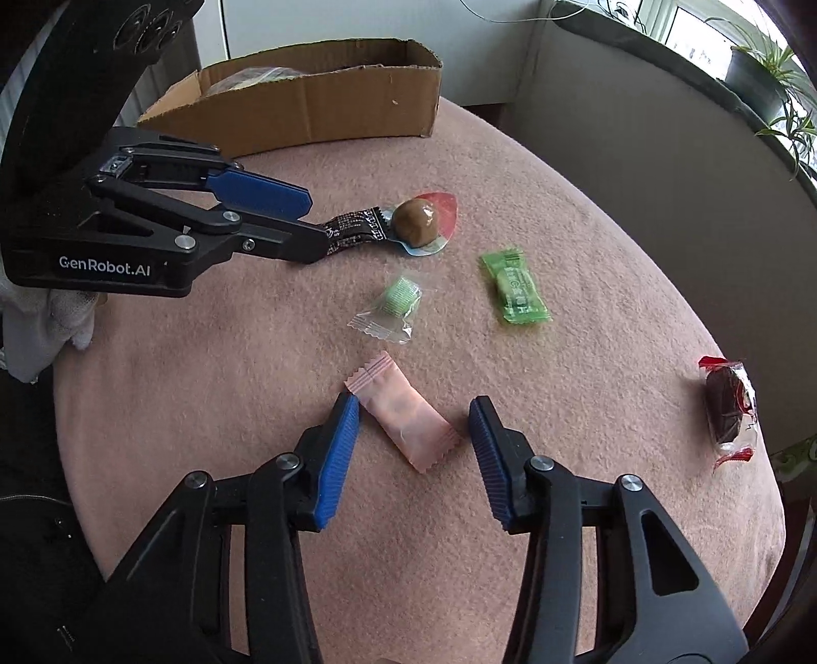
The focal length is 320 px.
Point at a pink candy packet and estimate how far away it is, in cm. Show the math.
Position in the image: (403, 414)
Endpoints: (364, 365), (442, 458)
Size in the image = sqrt((442 - 364)^2 + (458 - 365)^2) = 121 px
Physical size ≈ 5.0 cm
Distance = focal length * physical size / size in the image = 320 * 5.0 / 121 = 13.2 cm
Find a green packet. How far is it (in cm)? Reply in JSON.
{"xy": [513, 285], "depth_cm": 15.5}
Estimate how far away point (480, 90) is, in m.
0.55
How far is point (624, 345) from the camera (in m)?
0.15
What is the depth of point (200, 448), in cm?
10.6
